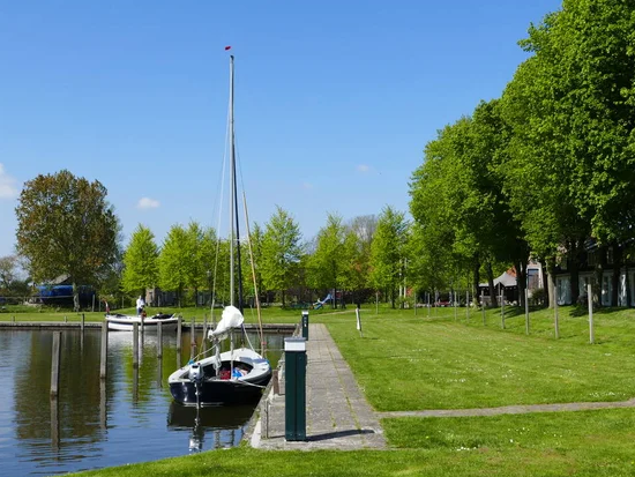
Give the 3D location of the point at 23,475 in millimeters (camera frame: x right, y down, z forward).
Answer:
(-7278, 5863, 18654)

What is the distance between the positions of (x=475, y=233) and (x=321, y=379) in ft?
123

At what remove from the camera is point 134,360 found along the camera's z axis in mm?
41860

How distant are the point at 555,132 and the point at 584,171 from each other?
3.11 meters

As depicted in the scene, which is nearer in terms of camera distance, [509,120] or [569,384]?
[569,384]

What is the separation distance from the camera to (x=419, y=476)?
10789mm

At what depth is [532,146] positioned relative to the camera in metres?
42.2

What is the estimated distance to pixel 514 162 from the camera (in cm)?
4740

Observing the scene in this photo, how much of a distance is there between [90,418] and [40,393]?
7.34m

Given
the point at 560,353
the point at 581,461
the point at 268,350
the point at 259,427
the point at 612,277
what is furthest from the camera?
the point at 612,277

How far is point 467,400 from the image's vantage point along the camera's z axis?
59.8 feet

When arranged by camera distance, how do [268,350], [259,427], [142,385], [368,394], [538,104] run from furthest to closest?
[268,350]
[538,104]
[142,385]
[368,394]
[259,427]

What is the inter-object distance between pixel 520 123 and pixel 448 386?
33.5m

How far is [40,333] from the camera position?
72834mm

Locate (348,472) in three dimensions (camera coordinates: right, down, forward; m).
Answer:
(0.46, 3.49, 11.22)

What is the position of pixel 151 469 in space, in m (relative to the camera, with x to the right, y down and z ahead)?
(-2.75, 3.84, 12.51)

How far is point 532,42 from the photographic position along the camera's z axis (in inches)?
1865

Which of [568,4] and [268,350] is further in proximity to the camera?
[268,350]

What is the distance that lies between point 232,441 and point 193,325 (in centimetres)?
3569

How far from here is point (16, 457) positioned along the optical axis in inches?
811

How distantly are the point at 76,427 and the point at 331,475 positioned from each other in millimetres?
16529

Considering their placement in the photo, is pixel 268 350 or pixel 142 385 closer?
pixel 142 385

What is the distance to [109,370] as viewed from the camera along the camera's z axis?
4321 cm
